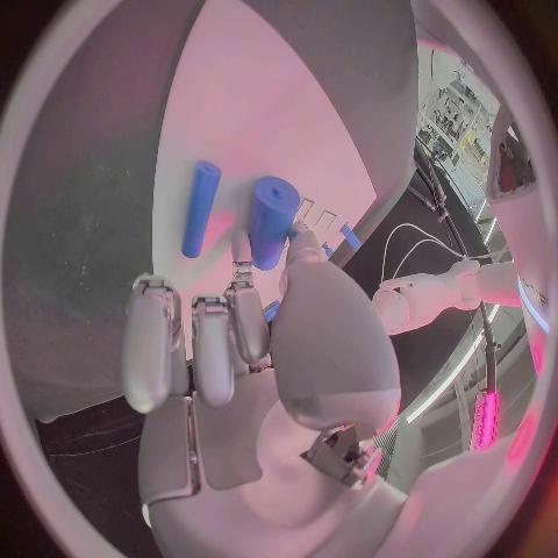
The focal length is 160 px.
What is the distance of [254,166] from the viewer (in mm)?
97

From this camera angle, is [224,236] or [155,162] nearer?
[155,162]

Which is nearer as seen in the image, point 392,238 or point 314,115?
point 314,115

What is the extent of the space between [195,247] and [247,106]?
75mm

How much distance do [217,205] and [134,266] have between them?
0.073 metres

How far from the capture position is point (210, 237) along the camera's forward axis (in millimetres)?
119

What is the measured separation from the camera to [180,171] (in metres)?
0.070

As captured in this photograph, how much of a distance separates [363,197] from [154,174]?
0.315 meters

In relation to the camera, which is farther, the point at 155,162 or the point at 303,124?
the point at 303,124

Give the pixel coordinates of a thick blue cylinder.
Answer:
[273, 220]

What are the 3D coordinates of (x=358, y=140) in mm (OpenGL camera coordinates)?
(97, 126, -137)

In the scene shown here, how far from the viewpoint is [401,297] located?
306mm

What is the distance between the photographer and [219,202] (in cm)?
10.2

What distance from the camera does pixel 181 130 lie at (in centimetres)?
5.6

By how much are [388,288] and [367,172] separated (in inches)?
10.22

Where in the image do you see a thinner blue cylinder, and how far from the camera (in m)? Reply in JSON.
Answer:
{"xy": [200, 208], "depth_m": 0.079}

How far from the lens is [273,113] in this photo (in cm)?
7.6

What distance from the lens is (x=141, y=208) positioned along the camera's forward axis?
0.070 metres

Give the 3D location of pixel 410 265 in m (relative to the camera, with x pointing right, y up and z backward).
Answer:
(0.630, 0.046, -0.556)
